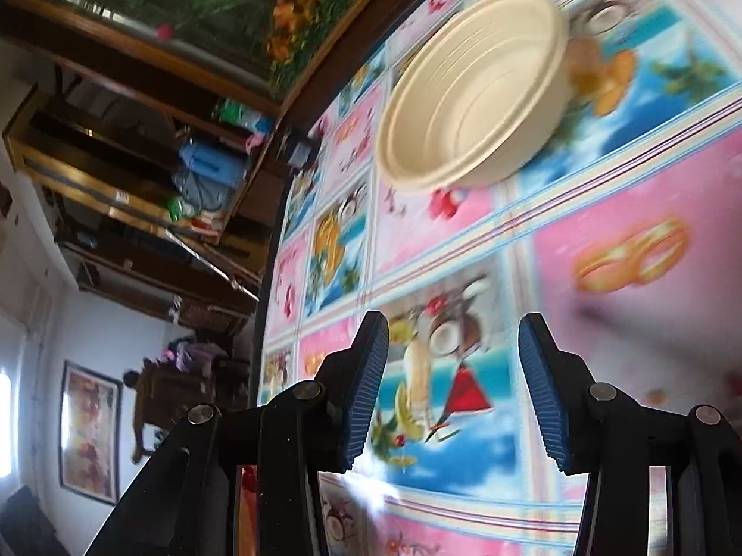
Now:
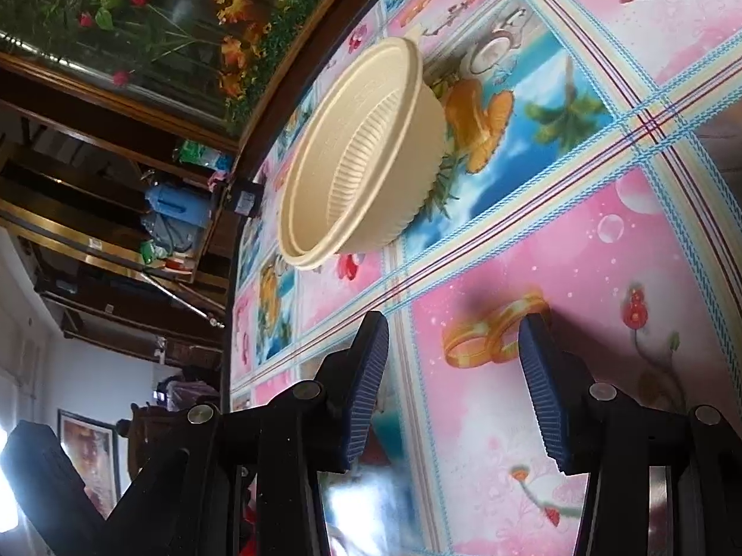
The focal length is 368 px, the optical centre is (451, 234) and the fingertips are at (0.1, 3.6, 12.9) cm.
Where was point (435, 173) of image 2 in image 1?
[561, 115]
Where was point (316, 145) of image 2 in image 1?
[416, 86]
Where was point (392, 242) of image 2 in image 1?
[507, 179]
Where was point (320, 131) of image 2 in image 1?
[420, 74]
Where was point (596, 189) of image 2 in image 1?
[726, 134]
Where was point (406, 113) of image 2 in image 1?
[554, 52]
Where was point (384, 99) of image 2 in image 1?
[494, 48]
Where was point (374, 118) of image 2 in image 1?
[479, 66]
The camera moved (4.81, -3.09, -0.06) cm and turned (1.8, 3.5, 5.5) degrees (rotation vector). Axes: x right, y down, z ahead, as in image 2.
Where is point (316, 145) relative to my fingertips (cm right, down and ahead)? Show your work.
In image 1: (416, 86)
Lens distortion: too large to triangulate
Estimated depth ~ 24.7 cm
Right of the camera ~ -9.8 cm
Down from the camera ~ -6.4 cm
From the fingertips = (right, down, depth) - fingertips = (-9.8, -6.4, 24.7) - (0.1, 3.6, 12.9) = (-9.9, -10.0, 11.8) cm
Would closing now pinch that exact spot? no
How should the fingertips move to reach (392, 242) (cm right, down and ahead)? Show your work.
In image 1: (507, 179)
Lens distortion: small
With the camera's turn undone = (507, 179) rotated by (-1.8, -3.5, -5.5) degrees = (479, 187)
Shift in x = 479 - 392 = 87 px
Pixels from centre = 479 - 451 = 28 px
Depth = (focal length * move right - pixels from centre * move ahead) / shift = (368 * 4.81 - 28 * (-0.06)) / 87 = (1770.08 - (-1.68)) / 87 = 1771.76 / 87 = 20.4 cm
Right of the camera = (x - centre x) * depth / focal length = (392 - 451) * 20.4 / 368 = -3.3 cm
Down from the camera = (y - centre y) * depth / focal length = (242 - 234) * 20.4 / 368 = 0.4 cm
From the fingertips = (right, down, depth) - fingertips = (-3.3, 0.4, 20.4) - (0.1, 3.6, 12.9) = (-3.4, -3.2, 7.5) cm
Would closing now pinch that exact spot? no
